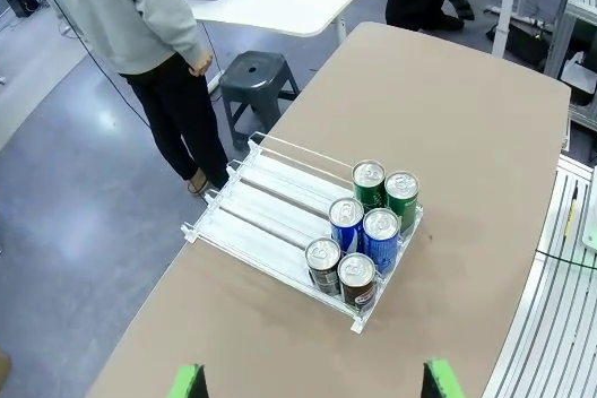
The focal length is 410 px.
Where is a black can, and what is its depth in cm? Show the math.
Location: (355, 270)
Opposite edges: (340, 281), (374, 281)
Size in the image = 374 - 340 = 34 px
True size ≈ 4.7 cm
Distance = focal length · true size / size in the image = 410 · 4.7 / 34 = 56.7 cm
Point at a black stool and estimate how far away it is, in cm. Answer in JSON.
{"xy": [252, 81], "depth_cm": 164.4}
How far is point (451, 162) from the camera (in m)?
0.770
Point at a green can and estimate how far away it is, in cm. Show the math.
Location: (400, 183)
Opposite edges: (387, 201), (416, 201)
Size in the image = 416 - 387 = 29 px
True size ≈ 4.5 cm
Distance = focal length · true size / size in the image = 410 · 4.5 / 29 = 63.6 cm
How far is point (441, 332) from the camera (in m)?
0.627
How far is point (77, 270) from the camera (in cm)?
183.0
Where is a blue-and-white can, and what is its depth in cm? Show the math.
Location: (345, 210)
Opposite edges: (331, 225), (362, 225)
Size in the image = 362 - 331 = 31 px
True size ≈ 4.4 cm
Distance = focal length · true size / size in the image = 410 · 4.4 / 31 = 58.2 cm
